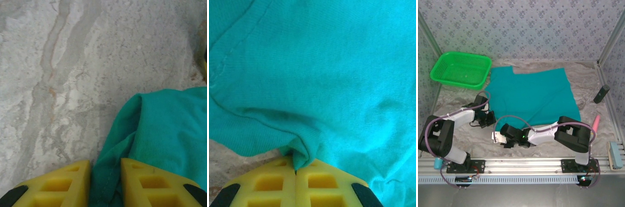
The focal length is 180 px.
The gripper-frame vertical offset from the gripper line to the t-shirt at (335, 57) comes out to 5.5 centimetres up.
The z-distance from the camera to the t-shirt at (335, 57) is 7.6 centimetres.
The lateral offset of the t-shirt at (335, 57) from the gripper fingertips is 1.7 centimetres right.
